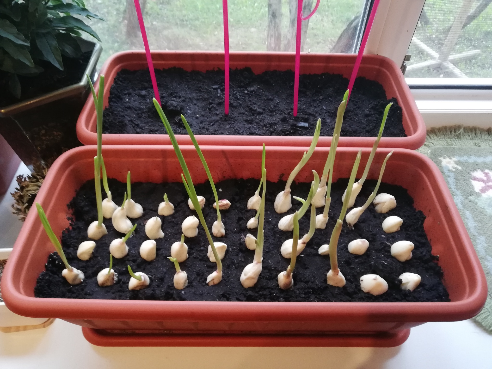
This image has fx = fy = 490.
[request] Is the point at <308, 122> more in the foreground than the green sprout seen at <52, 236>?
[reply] no
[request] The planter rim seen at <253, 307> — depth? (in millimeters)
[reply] around 390 mm
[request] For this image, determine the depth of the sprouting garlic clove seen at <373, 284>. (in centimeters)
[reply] around 43.4 cm
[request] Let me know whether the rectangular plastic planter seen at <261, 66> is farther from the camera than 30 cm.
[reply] yes
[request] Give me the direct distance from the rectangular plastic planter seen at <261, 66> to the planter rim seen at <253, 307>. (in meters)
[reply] around 0.363 m
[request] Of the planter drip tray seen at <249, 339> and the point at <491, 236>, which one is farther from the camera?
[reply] the point at <491, 236>
